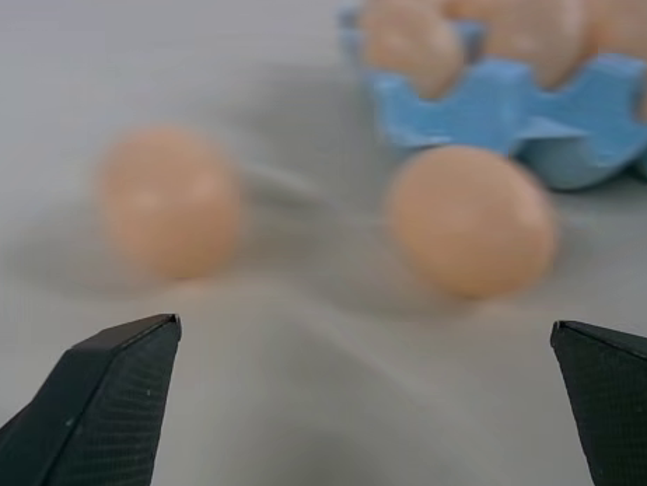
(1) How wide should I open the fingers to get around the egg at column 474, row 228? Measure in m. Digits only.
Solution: 0.044
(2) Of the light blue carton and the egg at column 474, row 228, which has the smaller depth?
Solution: egg
